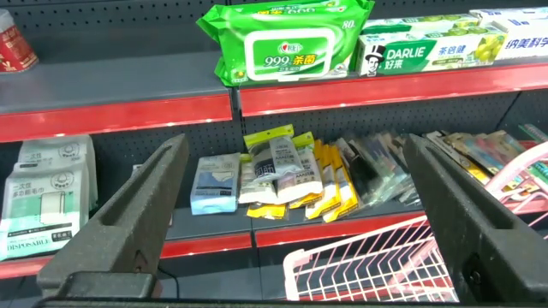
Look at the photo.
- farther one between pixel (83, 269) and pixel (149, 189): pixel (149, 189)
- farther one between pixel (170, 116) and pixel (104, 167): pixel (104, 167)
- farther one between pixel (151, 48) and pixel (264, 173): pixel (264, 173)
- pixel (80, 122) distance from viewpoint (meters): 0.39
